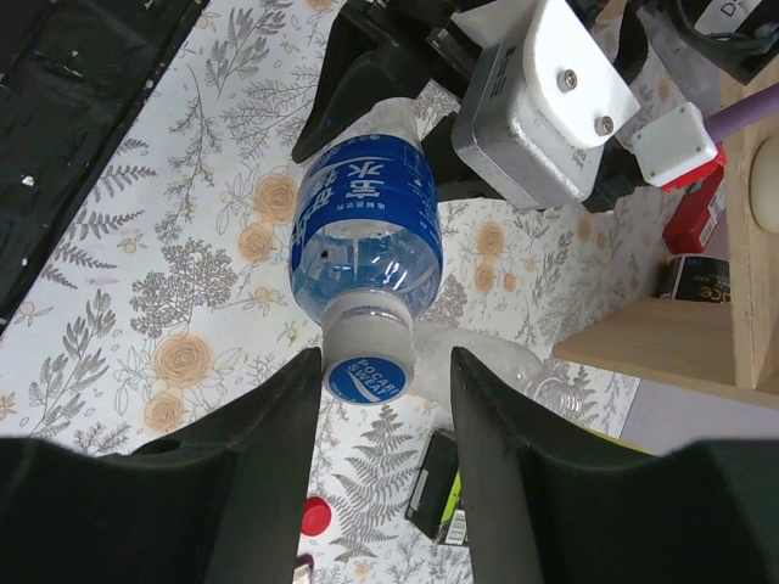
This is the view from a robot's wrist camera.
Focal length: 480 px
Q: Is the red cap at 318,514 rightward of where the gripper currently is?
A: No.
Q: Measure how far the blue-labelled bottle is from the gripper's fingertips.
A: About 4.1 centimeters.
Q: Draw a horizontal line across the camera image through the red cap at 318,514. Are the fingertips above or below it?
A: Above.
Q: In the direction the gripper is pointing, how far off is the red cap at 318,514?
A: About 4.3 centimeters.
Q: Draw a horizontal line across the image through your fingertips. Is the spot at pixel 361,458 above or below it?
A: Below.
